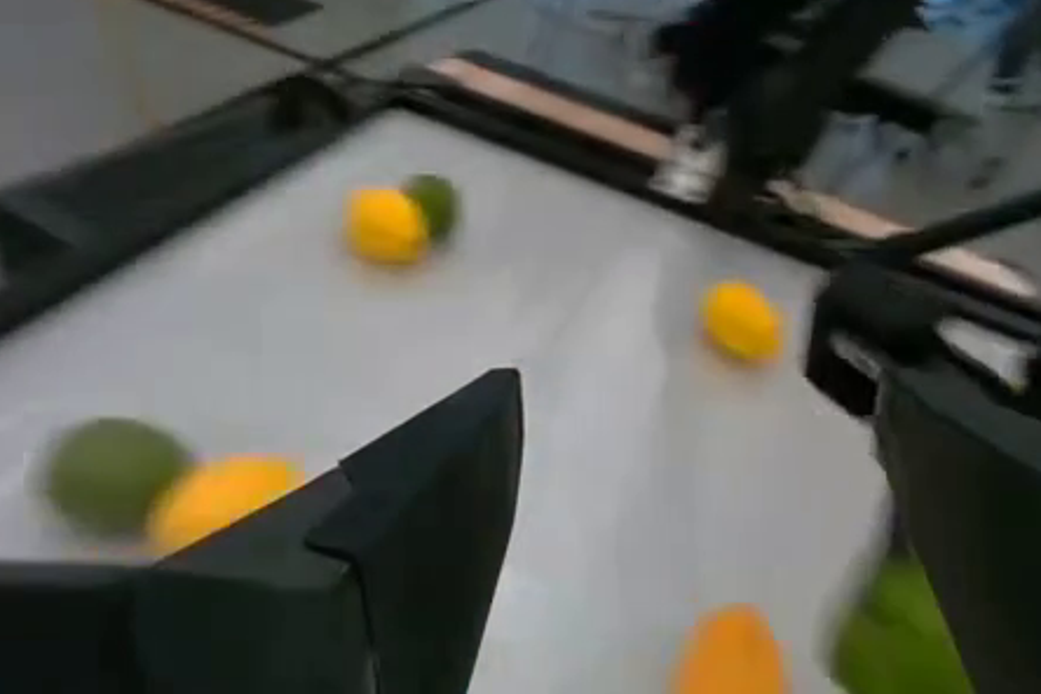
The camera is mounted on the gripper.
<question>Moving the yellow fruit at 235,484 the greatest distance sideways to touch a side border, which border, left or right, would it touch?</question>
<answer>right</answer>
<question>Which way should I slide the crop box to centre the yellow fruit at 235,484, left or right?</question>
<answer>left</answer>
